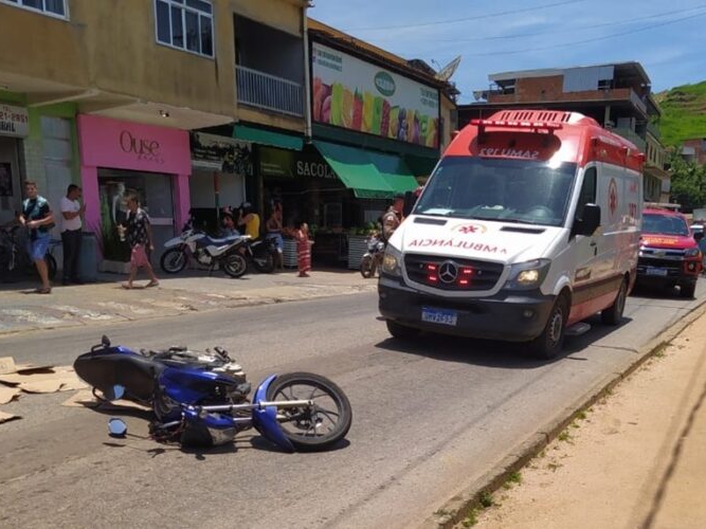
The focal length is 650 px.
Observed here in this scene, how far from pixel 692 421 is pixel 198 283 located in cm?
1069

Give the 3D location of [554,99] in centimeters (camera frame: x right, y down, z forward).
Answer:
(1836, -1503, 5960)

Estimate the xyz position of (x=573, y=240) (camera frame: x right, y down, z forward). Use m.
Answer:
(2.54, -0.27, 7.53)

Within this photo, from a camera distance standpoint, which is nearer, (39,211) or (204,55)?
(39,211)

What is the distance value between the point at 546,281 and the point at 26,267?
10567 mm

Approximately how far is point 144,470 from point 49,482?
538mm

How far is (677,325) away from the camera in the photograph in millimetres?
10707

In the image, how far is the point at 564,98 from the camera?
58675 millimetres

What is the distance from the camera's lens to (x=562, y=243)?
286 inches

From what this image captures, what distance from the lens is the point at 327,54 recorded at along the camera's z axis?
865 inches

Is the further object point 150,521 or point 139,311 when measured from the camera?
point 139,311

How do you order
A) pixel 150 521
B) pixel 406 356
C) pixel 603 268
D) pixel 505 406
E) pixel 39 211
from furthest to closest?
pixel 39 211
pixel 603 268
pixel 406 356
pixel 505 406
pixel 150 521

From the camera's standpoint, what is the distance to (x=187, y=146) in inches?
702

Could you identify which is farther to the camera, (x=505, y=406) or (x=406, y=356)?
(x=406, y=356)

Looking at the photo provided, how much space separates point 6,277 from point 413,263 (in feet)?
30.1

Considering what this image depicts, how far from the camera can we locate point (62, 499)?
11.8 feet

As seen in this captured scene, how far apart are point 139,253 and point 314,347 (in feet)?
18.7

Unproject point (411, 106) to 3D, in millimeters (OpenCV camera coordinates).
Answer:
(2497, -6792, 27939)

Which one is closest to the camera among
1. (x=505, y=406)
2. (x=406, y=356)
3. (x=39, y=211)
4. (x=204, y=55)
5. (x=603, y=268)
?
(x=505, y=406)

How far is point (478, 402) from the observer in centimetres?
587

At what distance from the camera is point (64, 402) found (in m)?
5.31

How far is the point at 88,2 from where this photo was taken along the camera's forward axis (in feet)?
42.1

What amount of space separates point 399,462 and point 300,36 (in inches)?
726
